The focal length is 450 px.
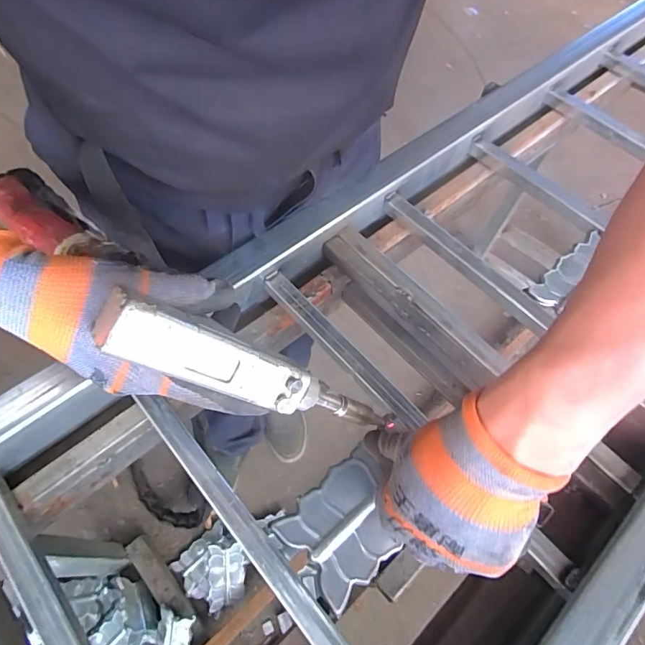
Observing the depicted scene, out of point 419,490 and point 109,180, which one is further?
point 109,180

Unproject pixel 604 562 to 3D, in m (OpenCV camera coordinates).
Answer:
(0.208, 0.177, 0.333)

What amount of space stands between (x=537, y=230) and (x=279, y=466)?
55.00 inches

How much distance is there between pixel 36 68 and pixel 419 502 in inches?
13.62

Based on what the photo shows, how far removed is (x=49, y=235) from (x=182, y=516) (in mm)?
814

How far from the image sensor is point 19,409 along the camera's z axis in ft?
1.204

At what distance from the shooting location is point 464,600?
387mm

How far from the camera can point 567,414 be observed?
0.234 metres

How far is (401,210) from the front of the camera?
525mm

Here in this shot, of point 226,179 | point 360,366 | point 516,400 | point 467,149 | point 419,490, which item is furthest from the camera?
point 467,149

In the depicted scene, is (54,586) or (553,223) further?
(553,223)

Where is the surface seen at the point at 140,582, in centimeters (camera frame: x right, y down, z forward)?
(-40.1, 57.1, 99.6)

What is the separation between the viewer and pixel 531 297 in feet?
1.580

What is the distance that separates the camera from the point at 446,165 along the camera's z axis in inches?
23.24

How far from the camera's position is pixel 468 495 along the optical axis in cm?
26.6

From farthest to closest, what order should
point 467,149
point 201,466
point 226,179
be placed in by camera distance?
point 467,149, point 201,466, point 226,179

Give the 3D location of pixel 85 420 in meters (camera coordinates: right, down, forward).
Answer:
(-0.215, 0.089, 0.411)

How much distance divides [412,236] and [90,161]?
36.6 centimetres

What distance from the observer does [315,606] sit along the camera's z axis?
1.074 ft

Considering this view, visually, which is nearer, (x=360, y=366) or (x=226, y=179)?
(x=226, y=179)

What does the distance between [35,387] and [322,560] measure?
0.890 feet

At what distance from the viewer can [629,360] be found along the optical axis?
21.8cm

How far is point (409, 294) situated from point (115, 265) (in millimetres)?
290
